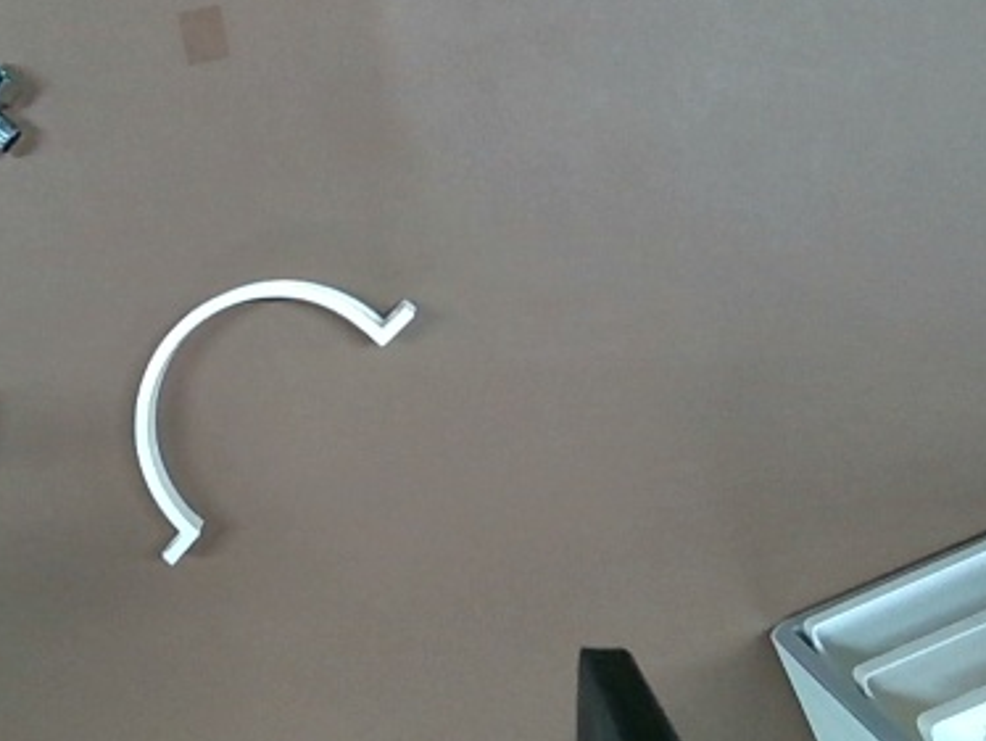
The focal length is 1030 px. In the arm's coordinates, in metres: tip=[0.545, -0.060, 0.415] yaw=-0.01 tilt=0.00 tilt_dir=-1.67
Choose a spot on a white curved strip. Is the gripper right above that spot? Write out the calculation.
White curved strip: at (304, 291)
Where the gripper would land: (329, 330)
Error right in the image ≈ -0.012 m
Error up in the image ≈ 0.023 m
Image right, in the arm's axes = (cos(yaw), sin(yaw)) = (cos(-0.01), sin(-0.01)) = (1.000, -0.010)
Image up, in the arm's axes = (-sin(yaw), cos(yaw)) = (0.010, 1.000)
Move = error right × image right + error up × image up = -0.012 × (1.000, -0.010) + 0.023 × (0.010, 1.000) = (-0.012, 0.023) m
New position = tip + move = (0.545, -0.060) + (-0.012, 0.023) = (0.533, -0.037) m
Length of the move = √((-0.012)² + 0.023²) = 0.026 m
Lined up (within 0.02 m)? 0.026 ≥ 0.02, so no
